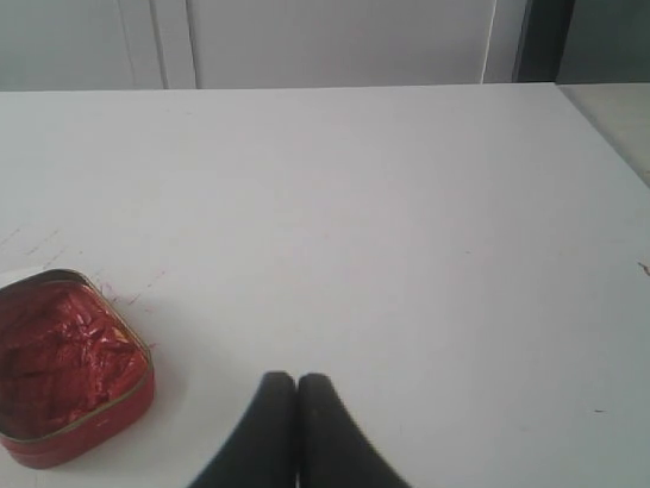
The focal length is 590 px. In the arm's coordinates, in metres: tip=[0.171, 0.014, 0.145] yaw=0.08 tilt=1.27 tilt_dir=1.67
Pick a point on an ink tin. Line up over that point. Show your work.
Ink tin: at (44, 364)
Spot straight below the gripper: below the image
Gap right in the image ≈ -0.136 m
Gap up in the image ≈ 0.137 m
Image right, in the arm's axes = (cos(yaw), sin(yaw)) = (cos(0.08), sin(0.08)) = (0.997, 0.080)
Image up, in the arm's axes = (-sin(yaw), cos(yaw)) = (-0.080, 0.997)
Move = gap right * image right + gap up * image up = -0.136 * (0.997, 0.080) + 0.137 * (-0.080, 0.997) = (-0.147, 0.126) m
New position = tip + move = (0.171, 0.014) + (-0.147, 0.126) = (0.024, 0.140) m
Distance to move = sqrt((-0.147)^2 + 0.126^2) = 0.194 m
Lined up already (within 0.02 m)? 0.194 >= 0.02, so no
